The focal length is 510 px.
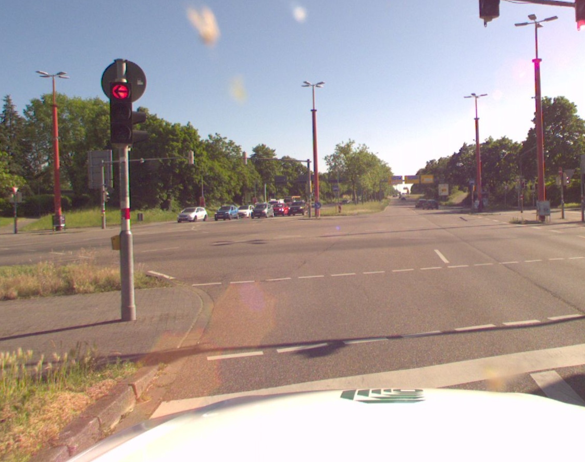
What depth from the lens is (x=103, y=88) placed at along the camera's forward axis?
24.1 feet

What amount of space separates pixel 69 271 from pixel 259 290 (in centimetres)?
423

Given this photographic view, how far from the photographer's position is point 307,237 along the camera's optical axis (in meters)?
21.6

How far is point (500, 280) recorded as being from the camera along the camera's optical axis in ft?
30.1

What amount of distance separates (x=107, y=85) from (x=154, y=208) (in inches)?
2535

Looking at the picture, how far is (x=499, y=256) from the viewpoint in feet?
42.2

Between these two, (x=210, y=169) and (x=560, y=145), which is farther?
(x=210, y=169)

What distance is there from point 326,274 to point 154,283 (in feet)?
11.0

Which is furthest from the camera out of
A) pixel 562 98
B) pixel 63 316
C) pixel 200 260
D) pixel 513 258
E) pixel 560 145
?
pixel 562 98

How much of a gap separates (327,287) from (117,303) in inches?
136

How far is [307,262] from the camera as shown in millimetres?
13052

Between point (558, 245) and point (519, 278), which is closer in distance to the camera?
point (519, 278)

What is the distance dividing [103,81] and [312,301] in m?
4.32

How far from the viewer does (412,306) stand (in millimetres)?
7265

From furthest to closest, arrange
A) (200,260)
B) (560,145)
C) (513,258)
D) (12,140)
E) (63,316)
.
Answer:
(12,140) → (560,145) → (200,260) → (513,258) → (63,316)

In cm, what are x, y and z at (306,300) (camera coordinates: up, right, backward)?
(-109, 30, -828)

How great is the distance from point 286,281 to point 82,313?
3.61 metres

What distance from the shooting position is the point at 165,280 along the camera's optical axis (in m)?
10.5

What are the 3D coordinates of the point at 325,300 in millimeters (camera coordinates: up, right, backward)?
(-1075, 589, -8116)

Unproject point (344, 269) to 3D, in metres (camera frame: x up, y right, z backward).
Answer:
(-0.85, 1.26, -11.47)

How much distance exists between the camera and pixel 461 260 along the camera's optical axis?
1223 cm

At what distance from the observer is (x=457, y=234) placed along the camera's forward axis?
20.5 metres

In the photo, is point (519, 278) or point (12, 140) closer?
point (519, 278)
